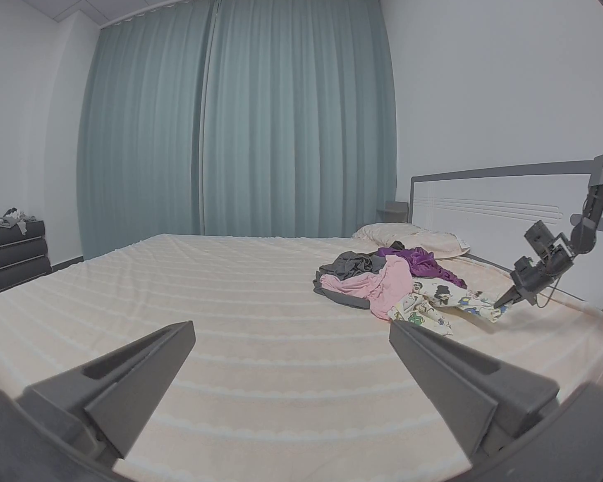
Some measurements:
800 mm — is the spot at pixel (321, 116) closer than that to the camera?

no

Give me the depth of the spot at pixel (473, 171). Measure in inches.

~34.9 in

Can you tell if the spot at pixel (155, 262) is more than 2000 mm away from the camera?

no

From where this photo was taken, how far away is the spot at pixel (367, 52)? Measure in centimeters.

~153.0 cm

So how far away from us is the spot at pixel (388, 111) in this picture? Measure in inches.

~66.0 in

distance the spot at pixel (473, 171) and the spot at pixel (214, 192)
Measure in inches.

~72.6 in

